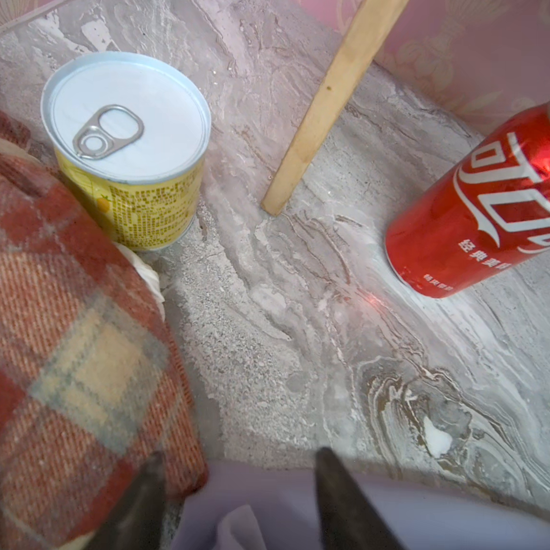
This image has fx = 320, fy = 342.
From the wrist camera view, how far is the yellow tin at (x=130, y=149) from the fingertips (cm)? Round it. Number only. 13
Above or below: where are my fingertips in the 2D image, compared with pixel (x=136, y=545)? above
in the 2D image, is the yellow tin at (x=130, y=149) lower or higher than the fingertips higher
